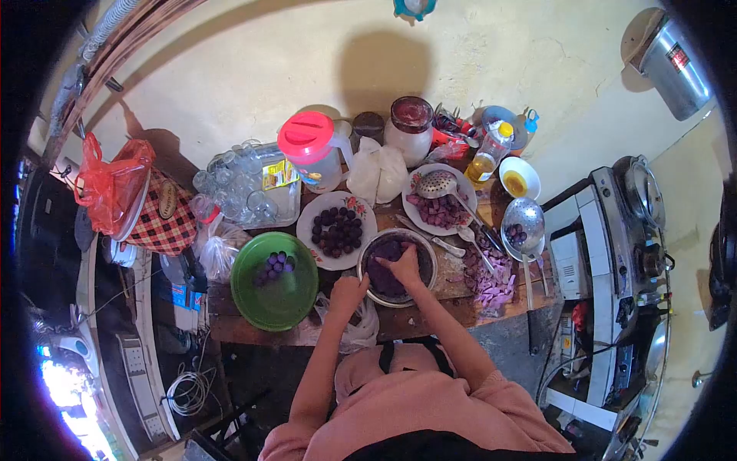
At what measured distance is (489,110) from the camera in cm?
55.0

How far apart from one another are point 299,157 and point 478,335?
1360 millimetres

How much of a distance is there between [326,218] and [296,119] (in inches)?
10.68

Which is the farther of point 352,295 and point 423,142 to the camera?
point 423,142

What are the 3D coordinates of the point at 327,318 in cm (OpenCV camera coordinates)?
(-10.0, 16.9, 43.5)

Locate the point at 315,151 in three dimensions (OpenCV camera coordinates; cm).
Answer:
(-13.4, -17.2, 47.4)

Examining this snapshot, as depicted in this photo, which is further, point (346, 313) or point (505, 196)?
point (505, 196)

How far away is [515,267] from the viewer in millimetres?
606

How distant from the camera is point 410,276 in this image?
0.471m

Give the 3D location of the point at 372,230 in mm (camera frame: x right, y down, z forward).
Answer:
(-14, -4, 602)

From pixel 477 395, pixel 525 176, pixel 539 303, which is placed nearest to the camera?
pixel 477 395

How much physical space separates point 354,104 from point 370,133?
9.2 centimetres

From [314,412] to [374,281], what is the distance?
0.325m

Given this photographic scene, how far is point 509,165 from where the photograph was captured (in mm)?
648

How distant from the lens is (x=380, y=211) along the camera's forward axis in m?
0.659

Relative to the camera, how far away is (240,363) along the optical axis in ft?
3.507

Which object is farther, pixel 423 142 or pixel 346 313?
pixel 423 142

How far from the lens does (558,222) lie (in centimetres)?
124.7

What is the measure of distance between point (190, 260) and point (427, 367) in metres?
0.817

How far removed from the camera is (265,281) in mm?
583

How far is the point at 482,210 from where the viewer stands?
0.649m

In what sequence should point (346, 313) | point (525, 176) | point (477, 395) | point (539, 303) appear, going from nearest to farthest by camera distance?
point (477, 395), point (346, 313), point (539, 303), point (525, 176)

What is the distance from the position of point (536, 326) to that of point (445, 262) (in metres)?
1.254
